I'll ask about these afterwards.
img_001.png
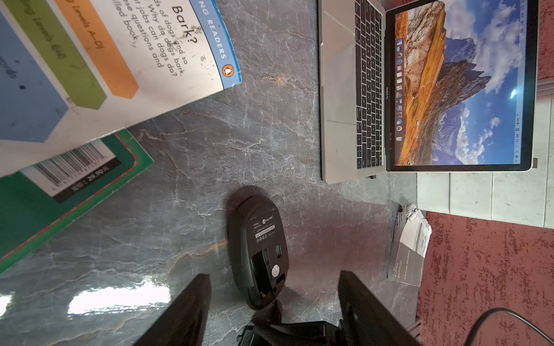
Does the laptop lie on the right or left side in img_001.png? right
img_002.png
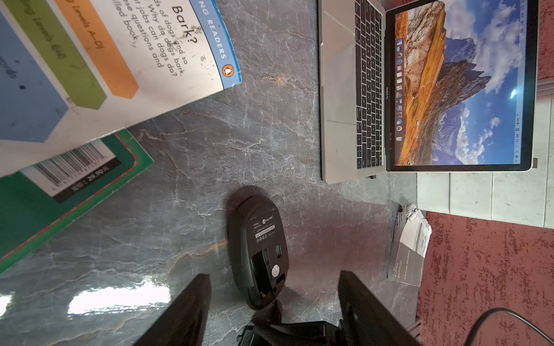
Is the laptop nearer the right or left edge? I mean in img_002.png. right
